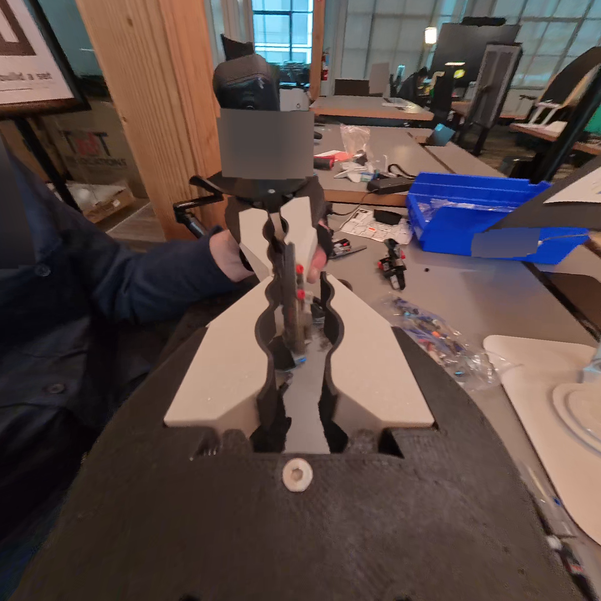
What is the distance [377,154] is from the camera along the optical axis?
3.404 ft

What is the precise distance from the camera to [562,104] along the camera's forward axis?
2086 mm

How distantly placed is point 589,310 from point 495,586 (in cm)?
58.2

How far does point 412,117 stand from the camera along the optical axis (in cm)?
152.3

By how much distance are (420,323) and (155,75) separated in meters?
0.673

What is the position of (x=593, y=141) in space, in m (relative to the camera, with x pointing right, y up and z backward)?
(2.024, 1.097, -1.745)

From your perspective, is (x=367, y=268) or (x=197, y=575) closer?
(x=197, y=575)

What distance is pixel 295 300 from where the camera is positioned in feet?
0.517

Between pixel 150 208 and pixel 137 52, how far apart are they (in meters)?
2.212

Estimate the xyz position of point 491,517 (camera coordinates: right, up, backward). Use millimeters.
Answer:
(36, -41, -47)

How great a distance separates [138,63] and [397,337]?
0.707 meters

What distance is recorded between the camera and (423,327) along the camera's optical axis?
0.354 meters

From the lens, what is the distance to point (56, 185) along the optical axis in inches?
24.59

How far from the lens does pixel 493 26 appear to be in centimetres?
430.2

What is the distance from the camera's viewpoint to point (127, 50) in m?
0.475

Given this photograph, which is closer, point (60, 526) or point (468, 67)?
point (60, 526)

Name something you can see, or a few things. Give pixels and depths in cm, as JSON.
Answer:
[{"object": "small sub-assembly", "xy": [393, 263], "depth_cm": 45.0}, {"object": "grey lego beam", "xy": [291, 309], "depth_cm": 15.8}, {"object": "blue bin", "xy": [471, 214], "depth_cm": 46.2}]
